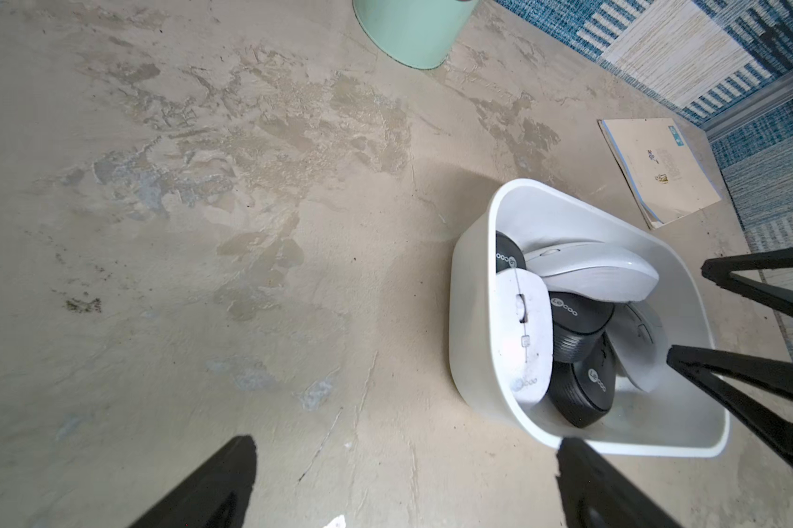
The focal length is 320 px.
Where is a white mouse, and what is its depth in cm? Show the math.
Location: (598, 271)
Edges: (586, 296), (597, 242)
Apparent size = √((597 − 586)² + (296 − 242)²) = 55 px
Physical size ≈ 4.0 cm
Distance = focal length × physical size ÷ apparent size = 320 × 4.0 ÷ 55 = 23.3 cm
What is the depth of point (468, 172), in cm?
29.7
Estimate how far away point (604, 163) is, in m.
0.422
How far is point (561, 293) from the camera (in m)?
0.241
